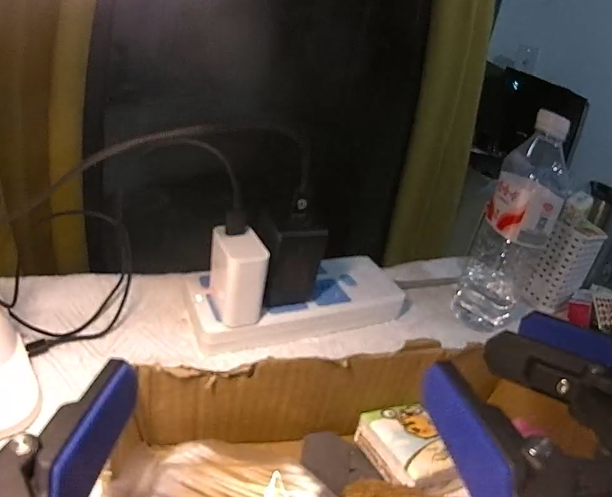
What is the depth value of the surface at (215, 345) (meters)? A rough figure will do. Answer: 0.27 meters, roughly.
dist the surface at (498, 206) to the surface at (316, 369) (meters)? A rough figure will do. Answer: approx 0.24 meters
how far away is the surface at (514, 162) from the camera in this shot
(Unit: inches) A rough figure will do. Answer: It's about 12 inches away.
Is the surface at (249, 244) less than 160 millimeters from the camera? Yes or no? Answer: no
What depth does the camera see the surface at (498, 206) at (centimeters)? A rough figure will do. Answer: Roughly 33 centimeters.
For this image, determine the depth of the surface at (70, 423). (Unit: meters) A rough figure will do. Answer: Close to 0.07 meters.
